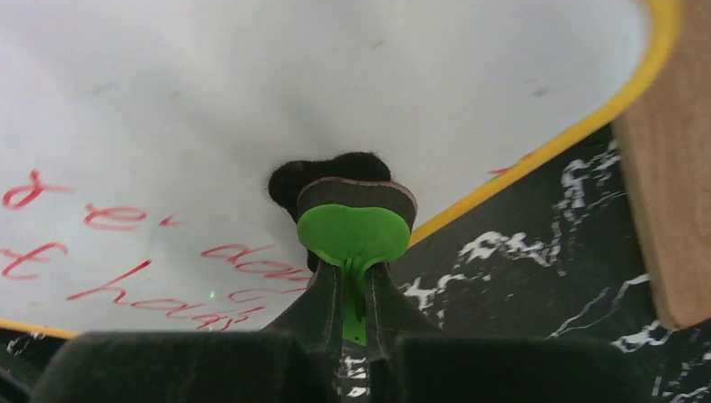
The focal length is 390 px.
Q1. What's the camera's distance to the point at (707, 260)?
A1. 25.3 cm

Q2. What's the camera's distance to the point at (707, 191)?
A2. 24.1 cm

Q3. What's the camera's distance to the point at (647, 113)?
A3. 22.6 cm

